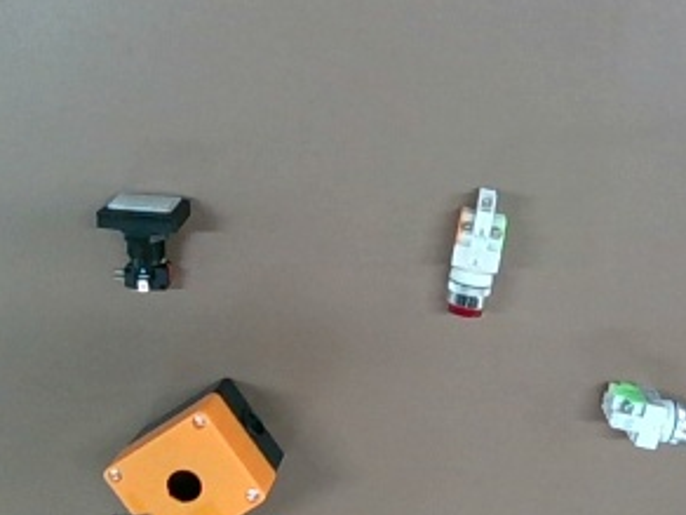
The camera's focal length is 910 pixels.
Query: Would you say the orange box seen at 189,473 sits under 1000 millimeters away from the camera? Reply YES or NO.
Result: YES
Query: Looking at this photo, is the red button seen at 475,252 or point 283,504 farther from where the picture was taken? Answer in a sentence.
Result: Of the pair the red button seen at 475,252 and point 283,504, the one farther out is point 283,504.
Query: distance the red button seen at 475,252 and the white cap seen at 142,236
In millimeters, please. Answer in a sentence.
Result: The distance from the red button seen at 475,252 to the white cap seen at 142,236 is 211 millimeters.
